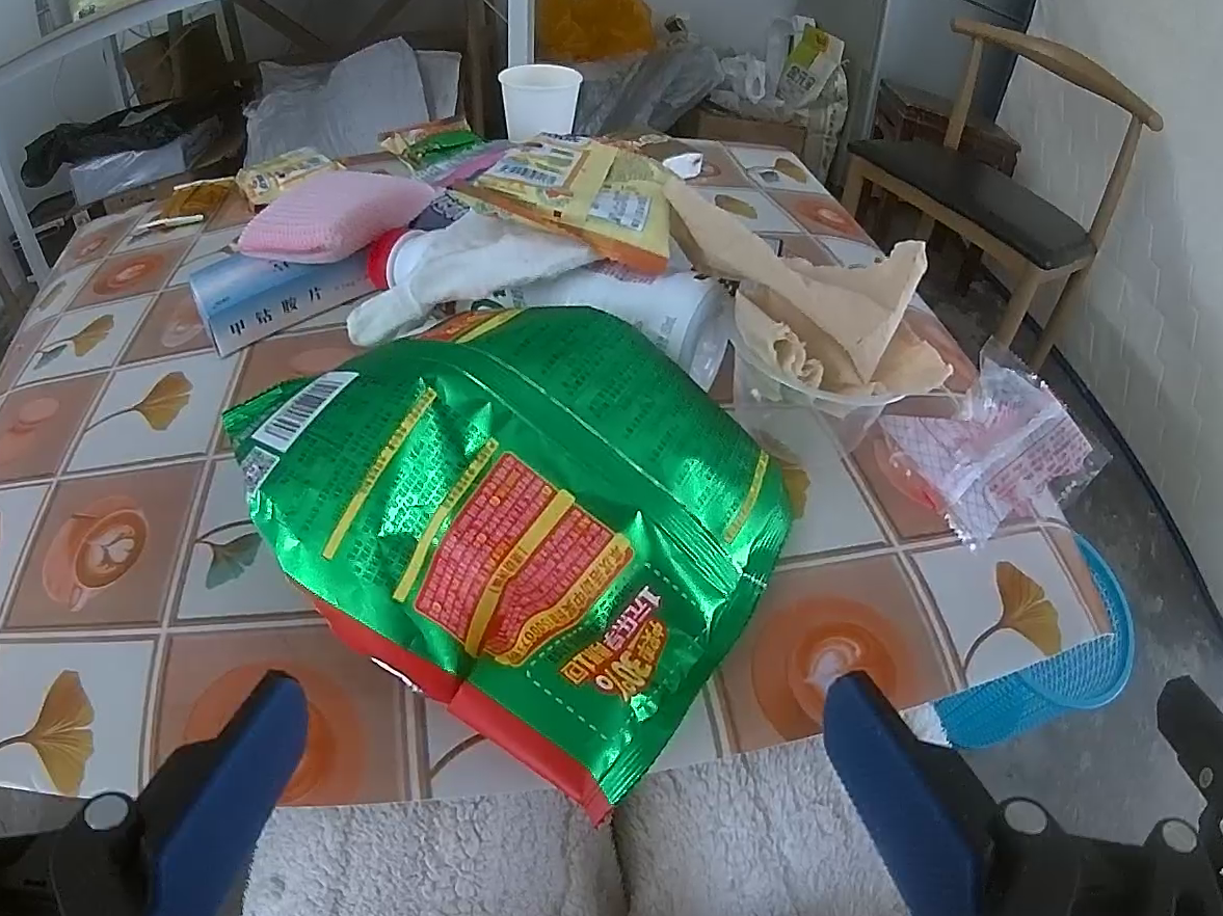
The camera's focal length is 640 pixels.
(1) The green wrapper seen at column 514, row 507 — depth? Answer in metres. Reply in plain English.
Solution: The green wrapper seen at column 514, row 507 sits 0.200m from the camera.
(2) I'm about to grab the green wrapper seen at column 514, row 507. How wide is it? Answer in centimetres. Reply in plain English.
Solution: The width of the green wrapper seen at column 514, row 507 is 16.6cm.
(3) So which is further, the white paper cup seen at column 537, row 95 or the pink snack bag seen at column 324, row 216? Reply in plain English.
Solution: Comparing the white paper cup seen at column 537, row 95 with the pink snack bag seen at column 324, row 216, the object at greater depth is the white paper cup.
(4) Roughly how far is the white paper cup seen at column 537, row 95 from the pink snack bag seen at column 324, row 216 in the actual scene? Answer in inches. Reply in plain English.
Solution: In the real scene, the white paper cup seen at column 537, row 95 and the pink snack bag seen at column 324, row 216 are separated by 10.2in, point to point.
